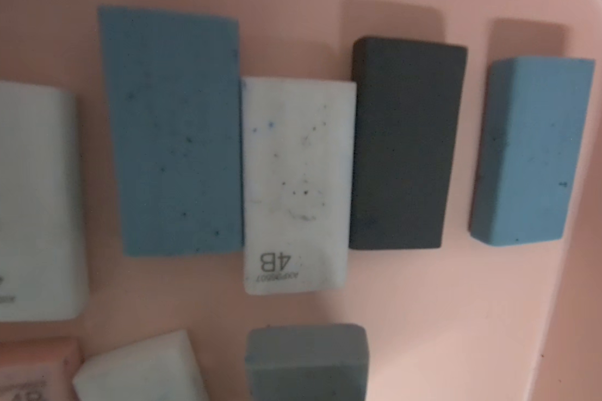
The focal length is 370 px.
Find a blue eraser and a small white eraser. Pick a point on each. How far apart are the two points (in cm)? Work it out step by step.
Blue eraser: pixel (171, 55), depth ≈ 6.5 cm
Small white eraser: pixel (298, 114), depth ≈ 7.3 cm
Difference in the image plane ≈ 2.3 cm
Depth difference = 7.3 - 6.5 = 0.8 cm
Total distance = sqrt(difference in the image plane^2 + depth difference^2) = sqrt(2.3^2 + 0.8^2) = 2.4 cm
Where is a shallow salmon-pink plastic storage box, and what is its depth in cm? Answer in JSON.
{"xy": [555, 354], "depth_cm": 11.3}
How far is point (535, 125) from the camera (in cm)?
8.6
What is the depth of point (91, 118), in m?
0.07
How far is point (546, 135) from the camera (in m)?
0.09
